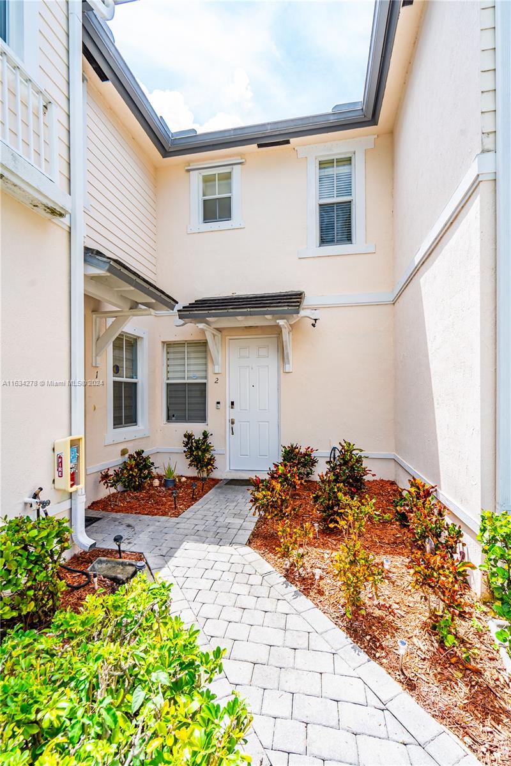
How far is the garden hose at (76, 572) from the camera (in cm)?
285.4
